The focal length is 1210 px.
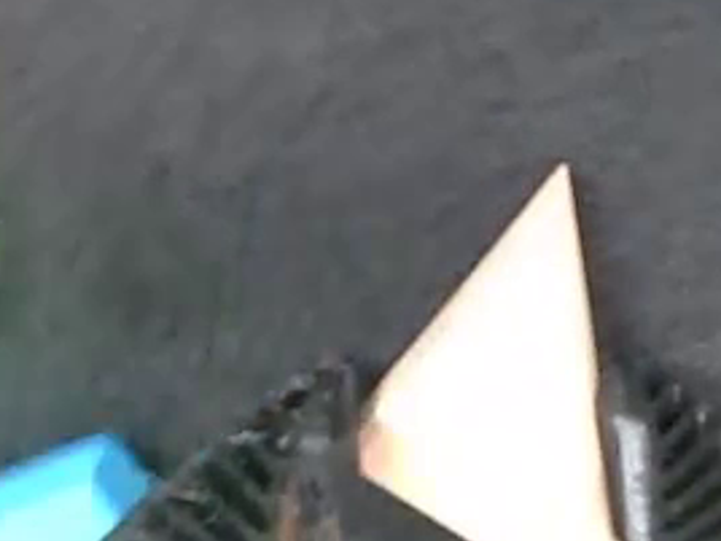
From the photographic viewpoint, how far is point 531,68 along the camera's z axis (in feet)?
0.339

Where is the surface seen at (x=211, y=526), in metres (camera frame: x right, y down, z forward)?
(-0.012, 0.021, 0.105)

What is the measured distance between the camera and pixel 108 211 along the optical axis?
12.0cm

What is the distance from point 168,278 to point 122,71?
2.1 centimetres

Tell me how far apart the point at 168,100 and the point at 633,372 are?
0.050 metres

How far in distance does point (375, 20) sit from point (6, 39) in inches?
1.31

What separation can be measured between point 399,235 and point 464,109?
1.4 centimetres

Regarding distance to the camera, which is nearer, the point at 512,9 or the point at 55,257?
the point at 512,9

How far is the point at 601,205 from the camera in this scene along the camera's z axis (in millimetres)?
108

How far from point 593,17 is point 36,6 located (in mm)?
49

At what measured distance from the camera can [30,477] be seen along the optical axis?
0.421 feet

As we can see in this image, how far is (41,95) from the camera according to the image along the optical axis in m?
0.116

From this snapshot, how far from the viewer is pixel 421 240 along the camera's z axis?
11.4cm

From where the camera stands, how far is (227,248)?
11.9 cm

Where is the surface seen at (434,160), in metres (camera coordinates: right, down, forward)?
(0.007, -0.010, 0.110)

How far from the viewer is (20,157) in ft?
0.391

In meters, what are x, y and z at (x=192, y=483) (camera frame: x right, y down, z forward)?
(-0.015, 0.019, 0.111)

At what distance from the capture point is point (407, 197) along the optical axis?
0.112 m

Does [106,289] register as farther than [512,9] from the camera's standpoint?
Yes
